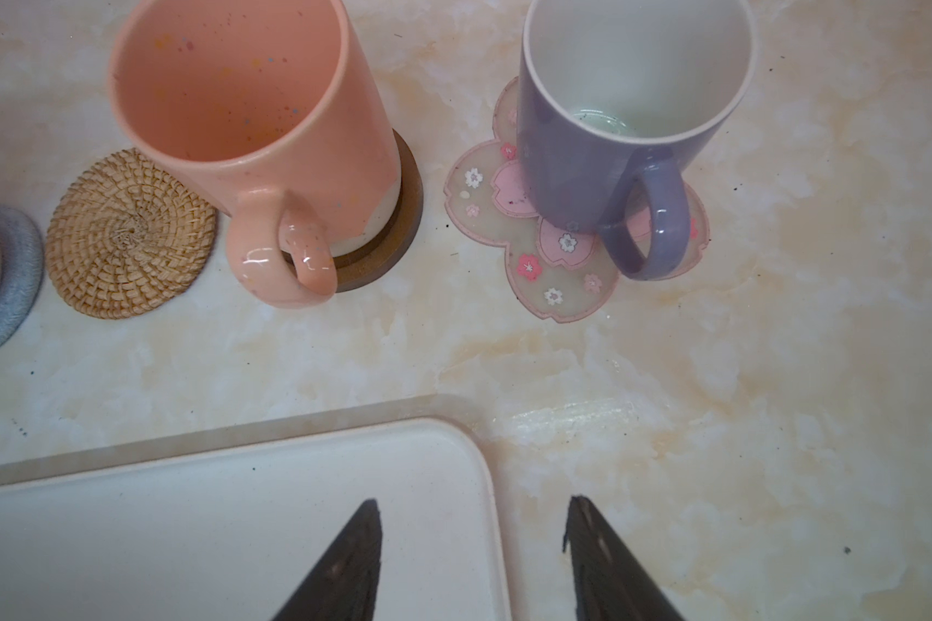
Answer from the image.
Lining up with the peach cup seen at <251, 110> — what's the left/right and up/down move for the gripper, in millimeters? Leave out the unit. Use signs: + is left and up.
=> (115, 91)
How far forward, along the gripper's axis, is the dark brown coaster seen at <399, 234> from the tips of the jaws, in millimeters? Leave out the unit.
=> 147
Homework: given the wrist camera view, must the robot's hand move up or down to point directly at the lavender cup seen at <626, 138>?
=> up
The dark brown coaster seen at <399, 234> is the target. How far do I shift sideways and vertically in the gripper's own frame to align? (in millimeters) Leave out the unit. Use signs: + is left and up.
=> (43, 31)
